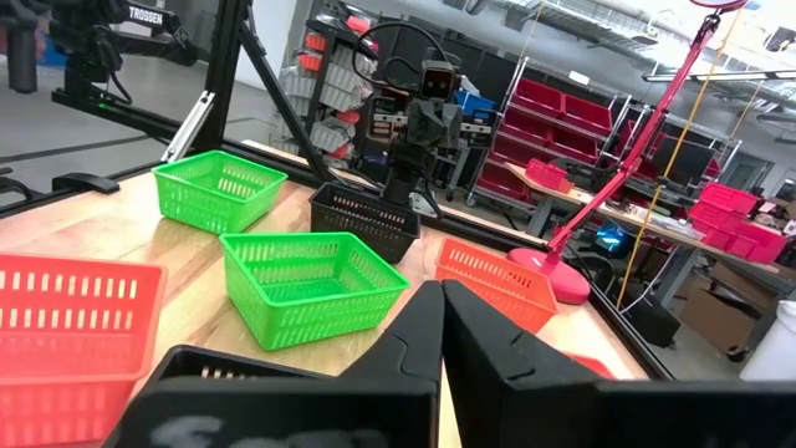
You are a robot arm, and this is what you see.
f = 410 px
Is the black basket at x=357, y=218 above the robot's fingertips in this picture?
Yep.

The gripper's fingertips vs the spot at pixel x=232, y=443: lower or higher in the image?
The gripper's fingertips are higher in the image.

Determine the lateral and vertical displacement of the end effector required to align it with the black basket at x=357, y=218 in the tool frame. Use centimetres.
The alignment correction needed for the black basket at x=357, y=218 in the gripper's frame is 6.7 centimetres left and 11.9 centimetres down.

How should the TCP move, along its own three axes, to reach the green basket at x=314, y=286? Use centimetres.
It's 10.4 centimetres left, 15.7 centimetres down and 28.8 centimetres forward in the gripper's frame.

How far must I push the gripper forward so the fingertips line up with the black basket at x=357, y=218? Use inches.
The black basket at x=357, y=218: 15.7 inches.

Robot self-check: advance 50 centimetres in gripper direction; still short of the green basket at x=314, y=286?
Nope

